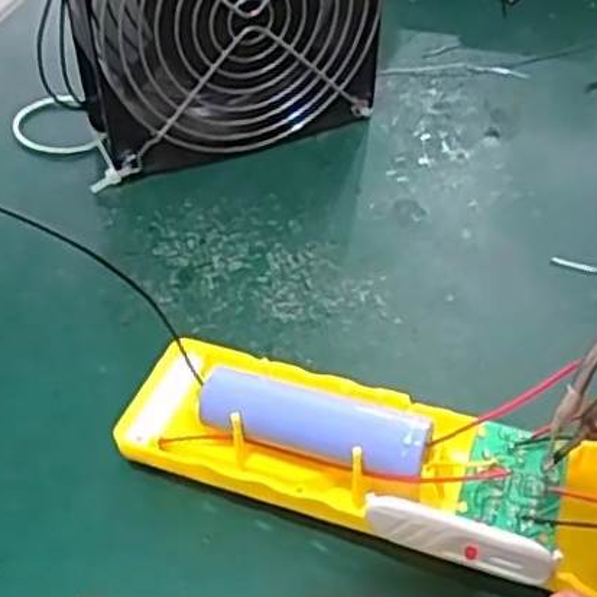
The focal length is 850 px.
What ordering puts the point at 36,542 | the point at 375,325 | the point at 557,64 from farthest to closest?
1. the point at 557,64
2. the point at 375,325
3. the point at 36,542

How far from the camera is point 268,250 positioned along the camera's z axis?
328mm

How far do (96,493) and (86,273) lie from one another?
92 millimetres

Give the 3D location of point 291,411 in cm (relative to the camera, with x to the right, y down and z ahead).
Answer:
(-0.2, 3.2, 24.2)

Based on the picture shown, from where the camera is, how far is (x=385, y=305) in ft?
1.01

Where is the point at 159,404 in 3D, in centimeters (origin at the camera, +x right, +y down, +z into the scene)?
(-4.1, 3.1, 25.6)

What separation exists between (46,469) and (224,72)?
0.17 metres

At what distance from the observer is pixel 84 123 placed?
0.37 metres

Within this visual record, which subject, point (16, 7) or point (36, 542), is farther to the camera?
point (16, 7)

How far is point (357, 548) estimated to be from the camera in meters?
0.24

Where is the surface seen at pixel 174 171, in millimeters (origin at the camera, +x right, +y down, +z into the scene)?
(-52, -53, 361)

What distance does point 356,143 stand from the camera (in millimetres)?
376

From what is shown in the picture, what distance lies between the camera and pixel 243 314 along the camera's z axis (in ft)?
1.00

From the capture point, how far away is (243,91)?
34.8 cm

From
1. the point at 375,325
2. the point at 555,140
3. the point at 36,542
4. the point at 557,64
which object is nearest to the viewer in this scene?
the point at 36,542

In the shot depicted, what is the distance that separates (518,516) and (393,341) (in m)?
0.09

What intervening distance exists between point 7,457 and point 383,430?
11.6 centimetres

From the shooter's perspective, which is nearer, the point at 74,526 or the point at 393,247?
the point at 74,526

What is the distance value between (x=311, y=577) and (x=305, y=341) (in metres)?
0.09

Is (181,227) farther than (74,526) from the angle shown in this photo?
Yes

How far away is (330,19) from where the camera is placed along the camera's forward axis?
0.34 meters

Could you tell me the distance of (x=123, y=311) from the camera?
0.30 meters

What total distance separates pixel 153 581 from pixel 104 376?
2.93 inches
